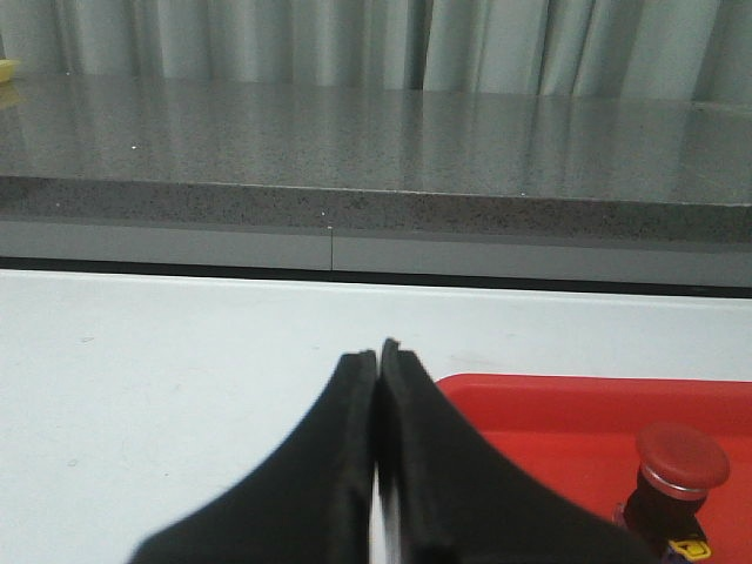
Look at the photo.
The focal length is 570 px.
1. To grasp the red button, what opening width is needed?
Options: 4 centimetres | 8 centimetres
4 centimetres
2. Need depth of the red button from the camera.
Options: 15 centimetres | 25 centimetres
25 centimetres
